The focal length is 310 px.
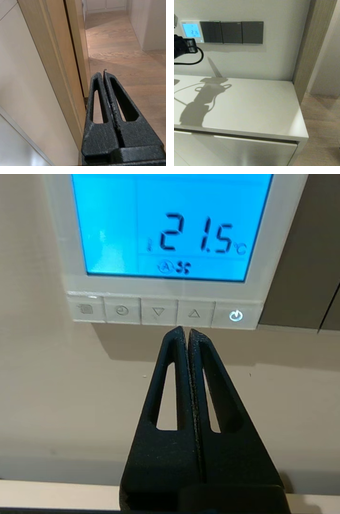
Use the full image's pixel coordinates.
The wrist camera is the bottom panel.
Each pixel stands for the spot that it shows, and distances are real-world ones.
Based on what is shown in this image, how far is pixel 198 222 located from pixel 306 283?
2.12 inches

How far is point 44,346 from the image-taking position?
0.180m

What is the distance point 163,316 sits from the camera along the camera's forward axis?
13.9 cm

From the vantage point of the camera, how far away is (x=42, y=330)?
17.1 centimetres

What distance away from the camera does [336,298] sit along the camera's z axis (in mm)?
134

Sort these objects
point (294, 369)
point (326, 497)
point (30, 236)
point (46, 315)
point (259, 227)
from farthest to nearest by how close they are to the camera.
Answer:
point (326, 497) → point (294, 369) → point (46, 315) → point (30, 236) → point (259, 227)

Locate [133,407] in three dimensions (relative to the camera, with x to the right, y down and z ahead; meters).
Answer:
(-0.027, 0.046, 0.225)

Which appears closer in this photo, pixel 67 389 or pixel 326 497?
pixel 67 389

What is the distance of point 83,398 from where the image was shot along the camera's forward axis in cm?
21.8

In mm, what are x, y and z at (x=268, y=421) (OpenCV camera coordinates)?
(74, 59, 233)

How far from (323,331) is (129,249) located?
0.320 ft

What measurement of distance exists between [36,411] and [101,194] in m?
0.180

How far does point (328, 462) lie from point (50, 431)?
24.7cm

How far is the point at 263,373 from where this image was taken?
0.194 metres

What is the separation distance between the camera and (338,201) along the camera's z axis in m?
0.108

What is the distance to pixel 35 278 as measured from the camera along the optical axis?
0.482ft

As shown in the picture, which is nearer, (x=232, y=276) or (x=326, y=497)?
(x=232, y=276)
